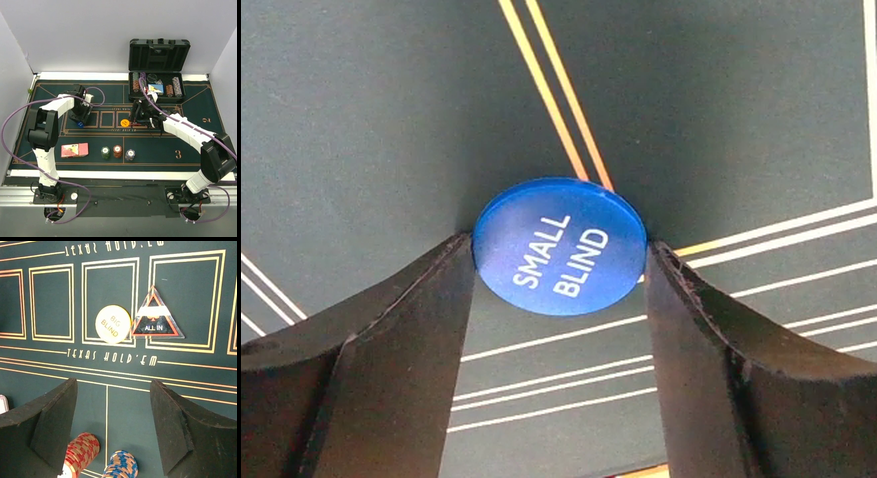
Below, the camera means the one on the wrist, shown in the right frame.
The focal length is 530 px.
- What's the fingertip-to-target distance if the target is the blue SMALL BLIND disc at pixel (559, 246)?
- Approx. 6 mm
